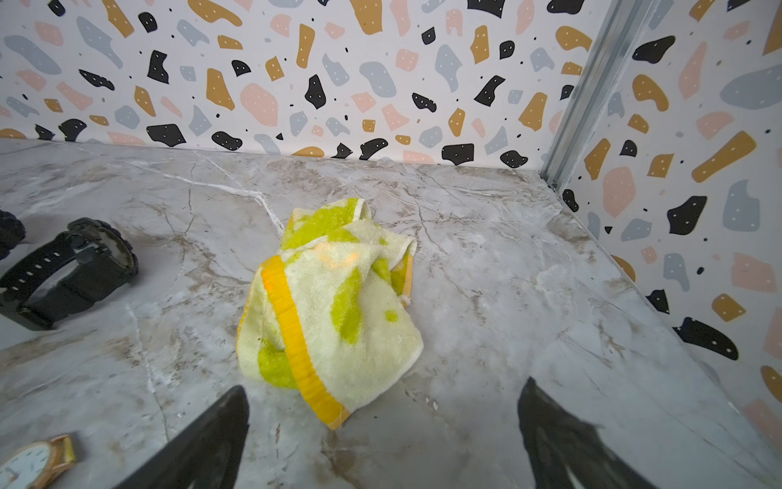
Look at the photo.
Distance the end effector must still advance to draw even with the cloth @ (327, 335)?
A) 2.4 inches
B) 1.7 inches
A) 2.4 inches
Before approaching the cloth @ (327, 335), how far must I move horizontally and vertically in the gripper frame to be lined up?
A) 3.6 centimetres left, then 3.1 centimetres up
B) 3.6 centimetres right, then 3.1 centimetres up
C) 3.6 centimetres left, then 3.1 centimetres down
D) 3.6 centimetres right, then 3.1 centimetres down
C) 3.6 centimetres left, then 3.1 centimetres down
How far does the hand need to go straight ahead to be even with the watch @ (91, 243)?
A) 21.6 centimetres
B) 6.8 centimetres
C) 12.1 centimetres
C) 12.1 centimetres
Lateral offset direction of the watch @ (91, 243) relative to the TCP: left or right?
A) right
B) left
B) left
